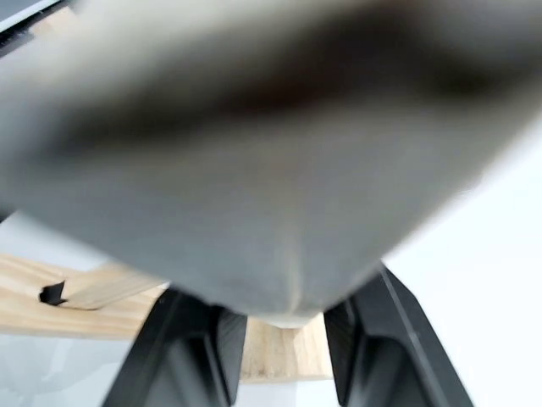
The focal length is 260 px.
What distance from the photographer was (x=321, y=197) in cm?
4.3

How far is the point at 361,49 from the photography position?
0.111ft

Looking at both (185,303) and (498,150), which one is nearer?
(498,150)

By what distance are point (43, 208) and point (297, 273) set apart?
45 mm

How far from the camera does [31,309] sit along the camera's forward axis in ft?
0.47

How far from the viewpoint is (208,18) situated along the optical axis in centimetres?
3.1

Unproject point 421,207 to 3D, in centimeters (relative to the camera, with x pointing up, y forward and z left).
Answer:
(0.2, 4.3, -2.5)

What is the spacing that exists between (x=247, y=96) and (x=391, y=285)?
0.179 feet

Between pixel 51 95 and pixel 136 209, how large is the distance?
0.058ft

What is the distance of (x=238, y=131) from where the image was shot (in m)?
0.04

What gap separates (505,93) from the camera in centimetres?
3.2

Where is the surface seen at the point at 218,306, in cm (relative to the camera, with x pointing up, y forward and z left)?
(-2.2, 6.3, 1.4)

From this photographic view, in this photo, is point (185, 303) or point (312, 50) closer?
point (312, 50)

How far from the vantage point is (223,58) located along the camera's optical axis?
33 mm

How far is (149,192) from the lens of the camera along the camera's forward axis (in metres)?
0.04

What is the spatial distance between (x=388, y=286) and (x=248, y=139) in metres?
0.05

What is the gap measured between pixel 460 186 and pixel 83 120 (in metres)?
0.05

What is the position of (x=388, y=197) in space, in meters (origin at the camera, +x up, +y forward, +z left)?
(0.003, 0.042, -0.019)

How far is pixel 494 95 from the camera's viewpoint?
0.03 meters
